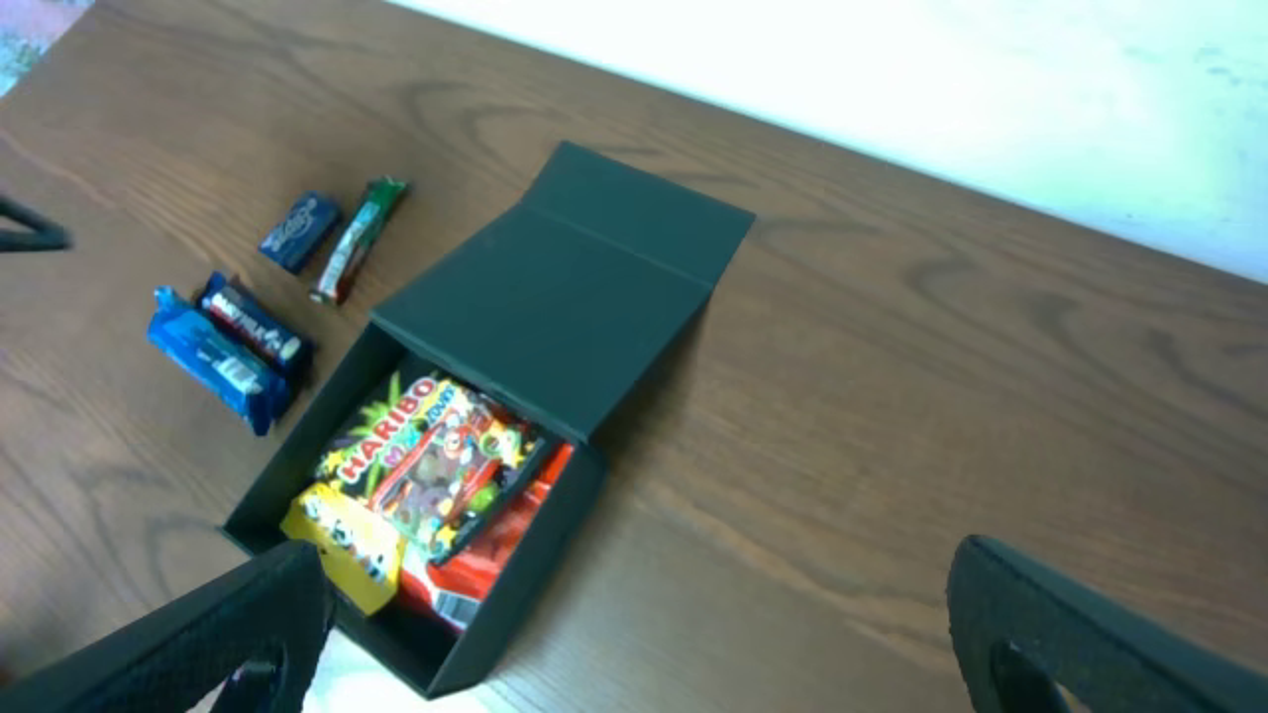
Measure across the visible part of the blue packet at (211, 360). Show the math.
Physical size ≈ 4.3 cm
Endpoints: (196, 379), (231, 338)
Apparent size = √((231 - 196)² + (379 - 338)²) = 54 px
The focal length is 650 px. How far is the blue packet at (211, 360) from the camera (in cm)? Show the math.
Distance = focal length · physical size / apparent size = 650 · 4.3 / 54 = 51.8 cm
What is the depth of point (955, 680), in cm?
40.3
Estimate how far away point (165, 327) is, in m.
0.569
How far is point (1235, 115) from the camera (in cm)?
38.6
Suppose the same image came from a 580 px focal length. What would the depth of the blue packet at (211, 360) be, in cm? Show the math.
Distance = focal length · physical size / apparent size = 580 · 4.3 / 54 = 46.2 cm
